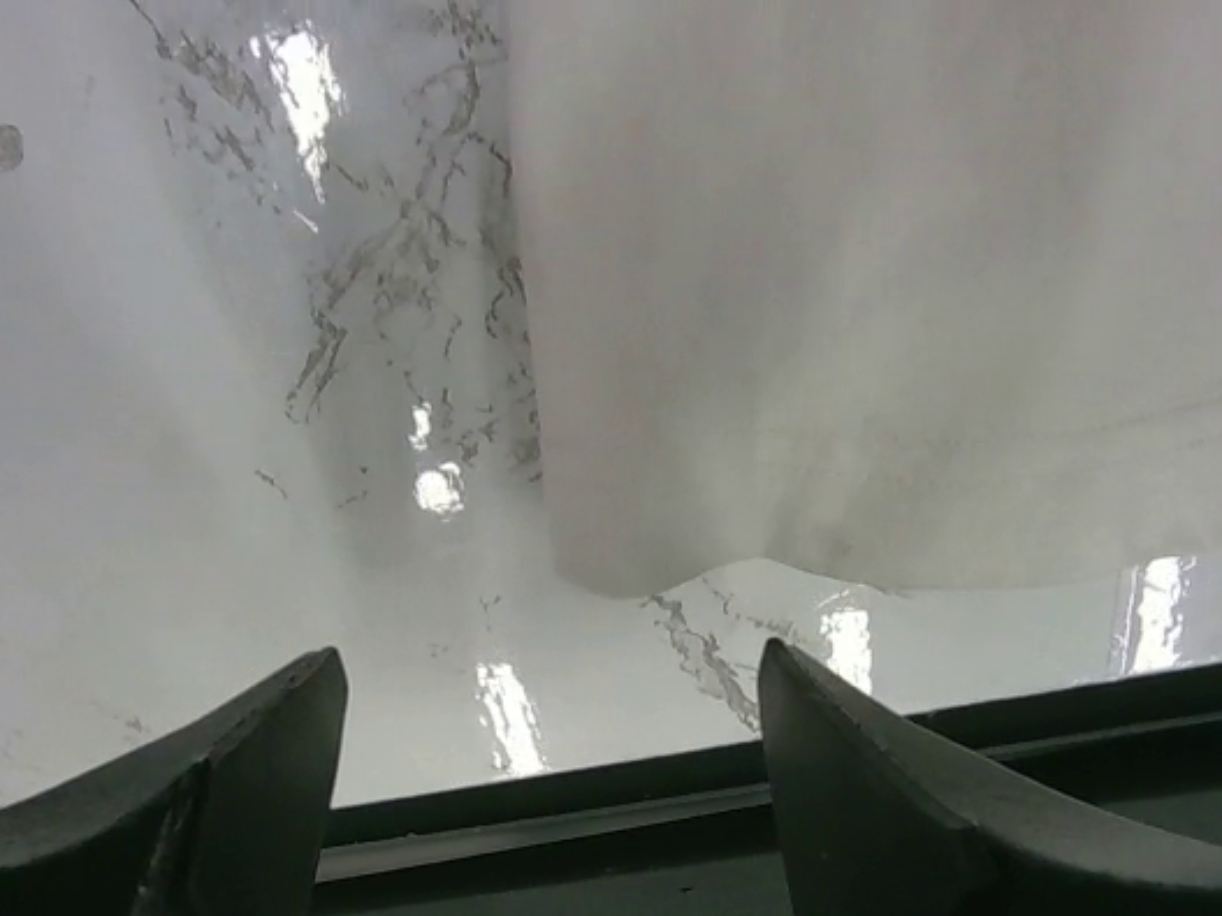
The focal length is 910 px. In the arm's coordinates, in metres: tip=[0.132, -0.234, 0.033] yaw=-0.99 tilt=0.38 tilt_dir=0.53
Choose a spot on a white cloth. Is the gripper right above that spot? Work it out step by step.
White cloth: at (905, 288)
Going straight down, the gripper lands at: (544, 594)
Offset right in the picture ≈ 0.057 m
Offset up in the picture ≈ 0.057 m
Picture right, in the arm's axes = (cos(yaw), sin(yaw)) = (cos(-0.99), sin(-0.99)) = (0.549, -0.836)
Picture up, in the arm's axes = (-sin(yaw), cos(yaw)) = (0.836, 0.549)
Move = offset right * picture right + offset up * picture up = 0.057 * (0.549, -0.836) + 0.057 * (0.836, 0.549) = (0.079, -0.016) m
Target = tip + move = (0.132, -0.234) + (0.079, -0.016) = (0.211, -0.250) m
Distance to move = sqrt(0.079^2 + (-0.016)^2) = 0.081 m
Lined up (within 0.02 m)? 0.081 >= 0.02, so no
